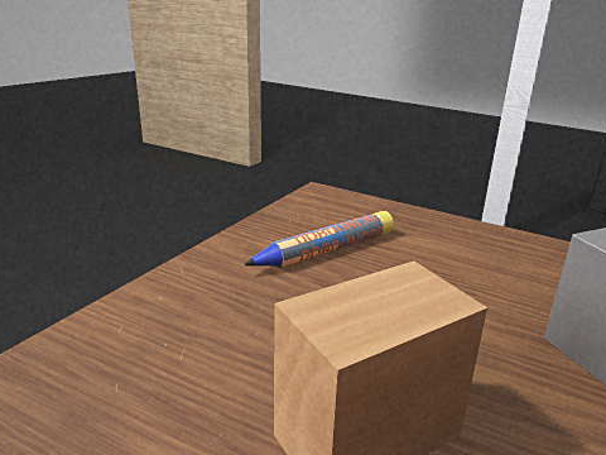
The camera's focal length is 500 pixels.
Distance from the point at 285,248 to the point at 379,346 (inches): 7.0 inches
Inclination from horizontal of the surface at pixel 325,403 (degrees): 90°
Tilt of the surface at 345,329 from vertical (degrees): 90°
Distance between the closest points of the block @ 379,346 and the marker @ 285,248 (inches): 4.7 inches
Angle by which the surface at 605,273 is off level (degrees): 90°
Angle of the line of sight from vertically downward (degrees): 65°
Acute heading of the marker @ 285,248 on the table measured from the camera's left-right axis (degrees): 35°
